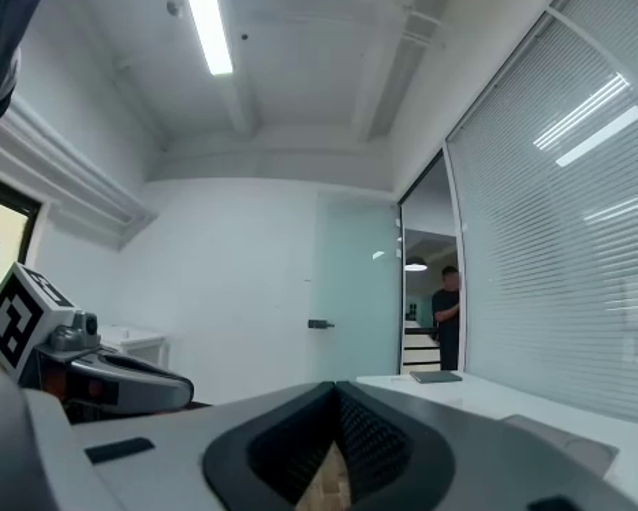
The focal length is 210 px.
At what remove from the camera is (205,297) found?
5.921ft

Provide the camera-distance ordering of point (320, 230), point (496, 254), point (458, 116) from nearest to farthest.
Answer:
1. point (496, 254)
2. point (458, 116)
3. point (320, 230)

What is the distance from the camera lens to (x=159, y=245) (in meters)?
1.937

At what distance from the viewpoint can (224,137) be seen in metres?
2.447

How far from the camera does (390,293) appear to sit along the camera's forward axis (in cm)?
186.7

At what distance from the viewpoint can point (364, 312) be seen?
5.905ft

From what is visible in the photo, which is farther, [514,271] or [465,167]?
[465,167]

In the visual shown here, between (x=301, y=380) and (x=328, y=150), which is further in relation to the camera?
(x=328, y=150)

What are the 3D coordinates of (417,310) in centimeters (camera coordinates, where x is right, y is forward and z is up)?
(128.4, 243.8, -70.4)

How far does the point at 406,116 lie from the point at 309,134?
1.175 metres

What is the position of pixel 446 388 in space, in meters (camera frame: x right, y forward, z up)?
(0.524, 0.650, -0.541)

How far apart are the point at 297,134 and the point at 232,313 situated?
2225 millimetres

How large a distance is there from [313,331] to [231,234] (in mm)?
1219

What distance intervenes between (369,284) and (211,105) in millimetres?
2786

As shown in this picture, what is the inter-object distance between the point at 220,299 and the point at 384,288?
1547mm

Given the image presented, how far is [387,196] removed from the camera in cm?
213.7

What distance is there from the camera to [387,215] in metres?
2.074

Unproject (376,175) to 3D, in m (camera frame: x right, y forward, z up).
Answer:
(0.664, 2.340, 0.958)

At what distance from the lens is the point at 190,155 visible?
2.375 metres

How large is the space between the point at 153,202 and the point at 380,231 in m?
2.567

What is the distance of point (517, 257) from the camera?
0.653 meters

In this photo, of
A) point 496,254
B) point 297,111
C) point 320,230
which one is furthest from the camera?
point 297,111

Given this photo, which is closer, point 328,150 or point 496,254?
point 496,254
